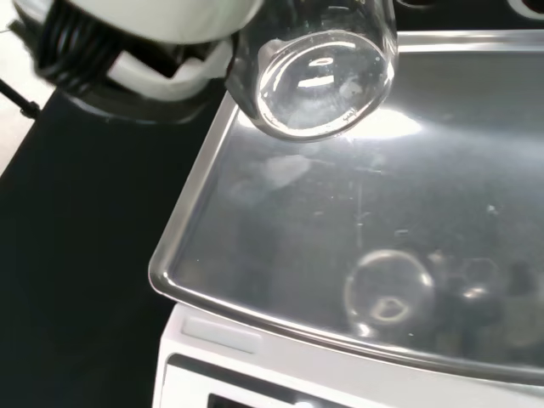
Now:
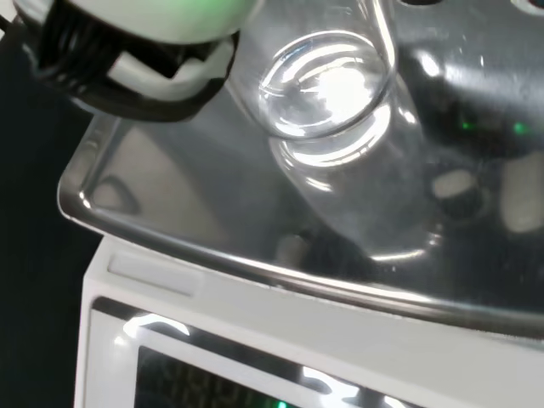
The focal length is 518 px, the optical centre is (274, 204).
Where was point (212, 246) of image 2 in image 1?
[274, 315]
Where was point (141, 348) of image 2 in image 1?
[210, 395]
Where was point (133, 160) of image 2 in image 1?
[204, 247]
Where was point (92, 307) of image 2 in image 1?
[167, 362]
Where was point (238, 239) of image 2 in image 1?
[294, 311]
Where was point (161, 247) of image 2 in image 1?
[235, 316]
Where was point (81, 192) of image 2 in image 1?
[165, 271]
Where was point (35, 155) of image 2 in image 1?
[81, 228]
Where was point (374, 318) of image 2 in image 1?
[395, 369]
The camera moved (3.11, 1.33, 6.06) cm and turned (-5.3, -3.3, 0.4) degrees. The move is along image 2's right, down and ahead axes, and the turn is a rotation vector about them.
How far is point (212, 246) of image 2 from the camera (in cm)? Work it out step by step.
In image 1: (274, 315)
Lens distortion: small
Corrected for the turn = (274, 315) rotated by (5.3, 3.3, -0.4) degrees = (304, 266)
Disparity in x = 304 − 212 = 92 px
Pixels from centre = 304 − 274 = 30 px
Depth = (focal length × move right − pixels from centre × move ahead) / disparity = (518 × 3.11 − 30 × 6.06) / 92 = (1610.98 − 181.8) / 92 = 1429.18 / 92 = 15.5 cm
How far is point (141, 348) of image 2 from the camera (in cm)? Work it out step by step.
In image 1: (210, 395)
Lens distortion: small
Corrected for the turn = (210, 395) rotated by (5.3, 3.3, -0.4) degrees = (243, 342)
Disparity in x = 243 − 141 = 102 px
Pixels from centre = 243 − 274 = -31 px
Depth = (focal length × move right − pixels from centre × move ahead) / disparity = (518 × 3.11 − (-31) × 6.06) / 102 = (1610.98 − (-187.86)) / 102 = 1798.84 / 102 = 17.6 cm
